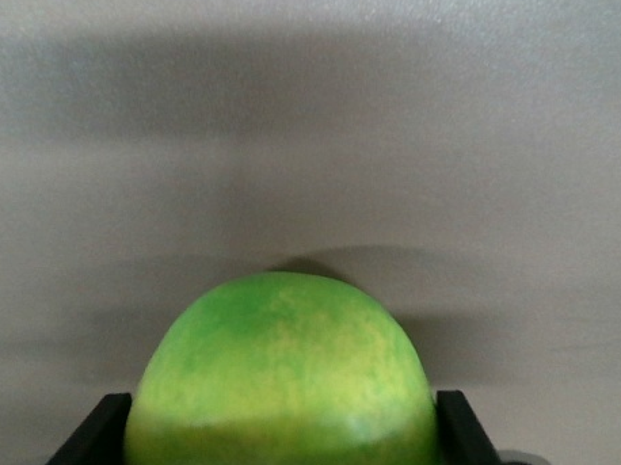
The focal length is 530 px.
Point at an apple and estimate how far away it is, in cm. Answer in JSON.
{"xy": [284, 412], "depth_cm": 11.1}
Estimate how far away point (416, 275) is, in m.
0.165
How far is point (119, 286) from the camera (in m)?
0.172
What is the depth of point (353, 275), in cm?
16.6
